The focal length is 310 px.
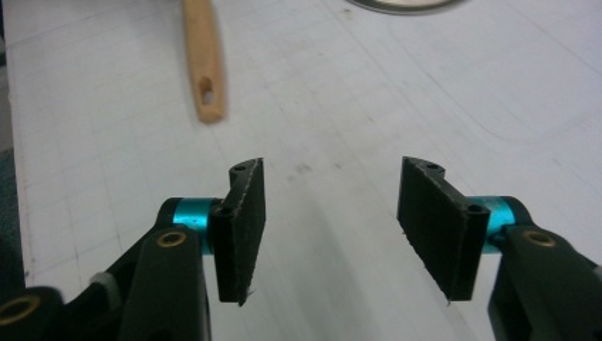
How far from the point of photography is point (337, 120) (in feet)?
0.666

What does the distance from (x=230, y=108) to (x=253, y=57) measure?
1.94 inches

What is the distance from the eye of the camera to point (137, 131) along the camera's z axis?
8.15 inches

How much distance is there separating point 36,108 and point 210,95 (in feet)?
0.431

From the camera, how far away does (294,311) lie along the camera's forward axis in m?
0.152

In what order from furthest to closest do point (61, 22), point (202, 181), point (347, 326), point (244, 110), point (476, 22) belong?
1. point (61, 22)
2. point (476, 22)
3. point (244, 110)
4. point (202, 181)
5. point (347, 326)

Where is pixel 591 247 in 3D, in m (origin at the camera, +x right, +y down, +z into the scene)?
(0.150, 0.040, 0.159)

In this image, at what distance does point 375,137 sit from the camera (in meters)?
0.195

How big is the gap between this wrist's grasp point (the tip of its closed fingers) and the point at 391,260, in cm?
7.4

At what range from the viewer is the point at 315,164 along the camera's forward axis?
0.620ft

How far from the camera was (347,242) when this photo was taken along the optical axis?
6.56 inches

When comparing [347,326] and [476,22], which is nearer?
[347,326]

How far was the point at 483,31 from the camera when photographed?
0.232 m

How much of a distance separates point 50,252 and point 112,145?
71mm

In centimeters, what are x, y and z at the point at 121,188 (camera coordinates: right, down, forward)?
(-11.0, 1.1, 18.9)

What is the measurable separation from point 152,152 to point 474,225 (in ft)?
0.622

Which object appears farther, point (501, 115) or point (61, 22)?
point (61, 22)

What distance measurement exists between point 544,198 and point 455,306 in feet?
0.271

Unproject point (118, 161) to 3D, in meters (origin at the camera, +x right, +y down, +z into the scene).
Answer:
(-0.117, -0.006, 0.197)

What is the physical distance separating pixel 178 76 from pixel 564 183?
0.850ft

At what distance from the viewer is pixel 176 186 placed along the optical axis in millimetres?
187

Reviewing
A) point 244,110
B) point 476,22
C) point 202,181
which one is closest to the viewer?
point 202,181

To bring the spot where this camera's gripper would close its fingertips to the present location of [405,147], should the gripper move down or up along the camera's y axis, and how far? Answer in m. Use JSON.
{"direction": "up", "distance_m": 0.021}

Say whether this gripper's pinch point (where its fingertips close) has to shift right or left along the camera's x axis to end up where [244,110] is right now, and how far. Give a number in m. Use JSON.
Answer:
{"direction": "left", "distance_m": 0.047}

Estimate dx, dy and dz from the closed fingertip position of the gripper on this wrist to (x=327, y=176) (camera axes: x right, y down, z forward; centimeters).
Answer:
(0.7, -0.2, 7.2)

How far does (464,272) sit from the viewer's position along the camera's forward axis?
0.223ft

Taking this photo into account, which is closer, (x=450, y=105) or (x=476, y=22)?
(x=450, y=105)
